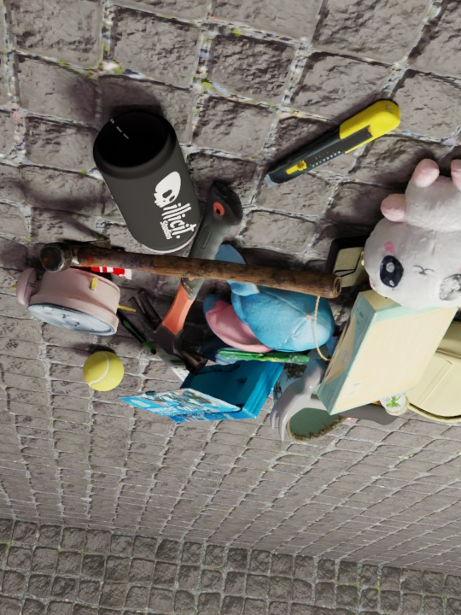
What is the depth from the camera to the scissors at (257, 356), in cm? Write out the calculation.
Edge pixels: (216, 354), (309, 359)
Real size parallel to the image plane ≈ 12.2 cm
Size in the image = sqrt((309 - 216)^2 + (359 - 354)^2) = 93 px
Focal length ≈ 780 px
Distance from the camera = focal length * real size / size in the image = 780 * 12.2 / 93 = 102.3 cm
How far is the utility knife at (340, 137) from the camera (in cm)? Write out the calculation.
Edge pixels: (264, 177), (400, 109)
Real size parallel to the image plane ≈ 14.7 cm
Size in the image = sqrt((400 - 264)^2 + (177 - 109)^2) = 152 px
Distance from the camera = focal length * real size / size in the image = 780 * 14.7 / 152 = 75.4 cm
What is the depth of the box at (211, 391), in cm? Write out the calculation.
Edge pixels: (120, 398), (273, 390)
Real size parallel to the image plane ≈ 21.9 cm
Size in the image = sqrt((273 - 120)^2 + (398 - 390)^2) = 153 px
Distance from the camera = focal length * real size / size in the image = 780 * 21.9 / 153 = 111.6 cm
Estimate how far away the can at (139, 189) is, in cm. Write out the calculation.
Edge pixels: (115, 114), (183, 249)
Real size parallel to the image plane ≈ 15.1 cm
Size in the image = sqrt((183 - 115)^2 + (249 - 114)^2) = 151 px
Distance from the camera = focal length * real size / size in the image = 780 * 15.1 / 151 = 78.0 cm
